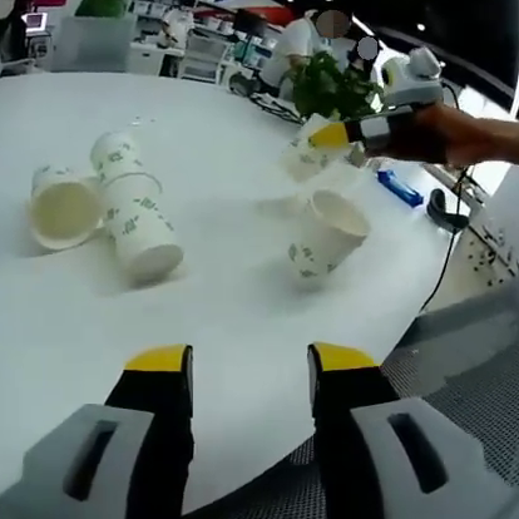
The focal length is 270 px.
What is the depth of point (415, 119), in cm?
25.3
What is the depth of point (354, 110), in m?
0.75
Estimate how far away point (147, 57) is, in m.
2.13
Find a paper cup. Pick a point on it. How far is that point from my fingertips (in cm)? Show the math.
Where the fingertips would meet: pixel (245, 324), depth ≈ 12.4 cm
Paper cup: pixel (314, 245), depth ≈ 25.6 cm
Forward = object depth - fingertip depth = 25.6 - 12.4 = 13.2 cm
Right of the fingertips ≈ 6.5 cm
Down from the fingertips ≈ -2.8 cm
Straight-line distance = sqrt(forward^2 + right^2 + down^2) = sqrt(13.2^2 + 6.5^2 + (-2.8)^2) = 15.0 cm
